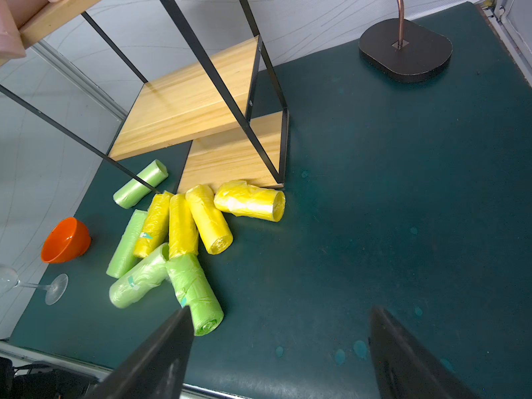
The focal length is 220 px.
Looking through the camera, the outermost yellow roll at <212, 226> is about 41.7 cm away.
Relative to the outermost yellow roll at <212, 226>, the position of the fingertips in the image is lower.
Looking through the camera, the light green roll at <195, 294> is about 36.3 cm away.
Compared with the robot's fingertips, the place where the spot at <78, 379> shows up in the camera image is lower.
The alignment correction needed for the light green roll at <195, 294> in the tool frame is 13.4 cm to the left and 20.7 cm down.
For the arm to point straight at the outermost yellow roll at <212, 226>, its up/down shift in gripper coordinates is 14.5 cm down.
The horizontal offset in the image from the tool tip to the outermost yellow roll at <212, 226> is 12.0 cm to the left.
